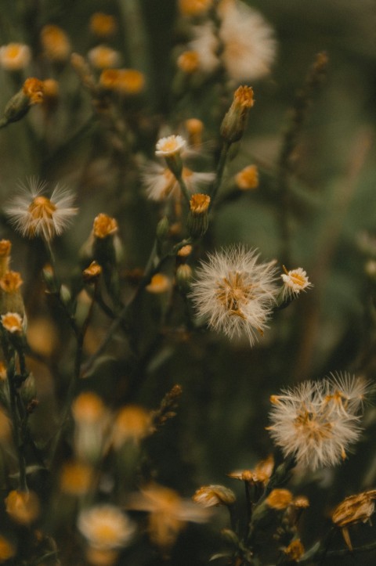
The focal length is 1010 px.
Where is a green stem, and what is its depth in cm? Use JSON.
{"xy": [135, 296], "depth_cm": 18.7}
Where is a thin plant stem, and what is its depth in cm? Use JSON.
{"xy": [219, 171], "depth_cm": 18.2}
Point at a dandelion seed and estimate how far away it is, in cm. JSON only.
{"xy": [235, 292], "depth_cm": 18.7}
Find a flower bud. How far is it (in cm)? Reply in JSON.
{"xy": [237, 115], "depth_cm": 18.1}
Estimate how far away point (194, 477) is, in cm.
21.5
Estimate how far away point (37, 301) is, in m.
0.222
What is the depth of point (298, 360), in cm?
23.1
